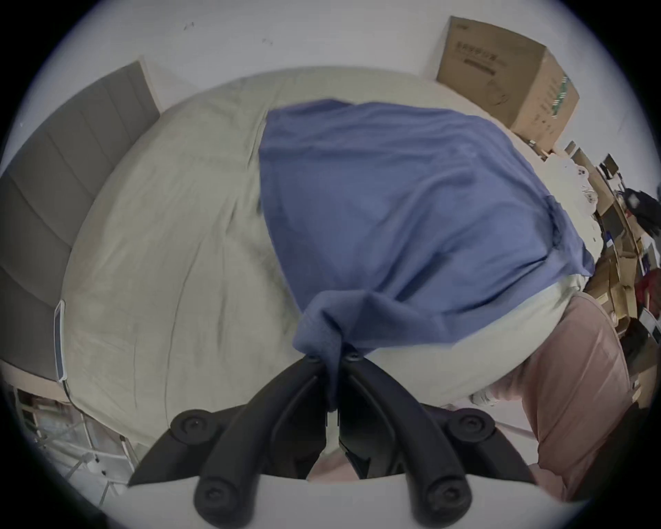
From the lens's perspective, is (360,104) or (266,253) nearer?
(266,253)

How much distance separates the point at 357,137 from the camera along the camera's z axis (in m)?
0.243

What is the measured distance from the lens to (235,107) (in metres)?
0.321

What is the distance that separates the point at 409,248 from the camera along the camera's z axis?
0.153 m

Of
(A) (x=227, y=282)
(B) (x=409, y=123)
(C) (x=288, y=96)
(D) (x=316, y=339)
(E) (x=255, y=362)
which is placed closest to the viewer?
(D) (x=316, y=339)

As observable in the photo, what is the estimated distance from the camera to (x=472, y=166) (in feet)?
0.745

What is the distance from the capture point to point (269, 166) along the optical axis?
212 millimetres

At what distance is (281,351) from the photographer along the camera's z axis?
131 mm

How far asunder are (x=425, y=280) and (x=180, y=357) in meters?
0.213

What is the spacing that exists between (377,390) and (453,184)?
0.246 meters

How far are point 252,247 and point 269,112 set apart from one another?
1.016 ft

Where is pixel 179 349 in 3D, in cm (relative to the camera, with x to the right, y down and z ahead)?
(-12.8, 7.1, 12.4)

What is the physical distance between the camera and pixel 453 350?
134mm

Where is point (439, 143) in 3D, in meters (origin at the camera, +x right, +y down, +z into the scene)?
(0.180, -0.202, 0.250)

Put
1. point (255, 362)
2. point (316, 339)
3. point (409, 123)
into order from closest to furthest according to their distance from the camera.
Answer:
point (316, 339) < point (255, 362) < point (409, 123)

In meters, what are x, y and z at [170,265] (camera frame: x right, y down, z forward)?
(-0.162, 0.000, 0.156)

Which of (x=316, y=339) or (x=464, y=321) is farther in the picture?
(x=464, y=321)

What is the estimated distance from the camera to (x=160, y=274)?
15.1 cm

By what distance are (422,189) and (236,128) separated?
32.2cm

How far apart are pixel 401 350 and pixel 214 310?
0.491 ft

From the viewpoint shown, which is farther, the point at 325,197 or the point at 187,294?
the point at 325,197

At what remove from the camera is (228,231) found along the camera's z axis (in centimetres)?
17.2

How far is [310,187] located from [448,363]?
0.691 feet
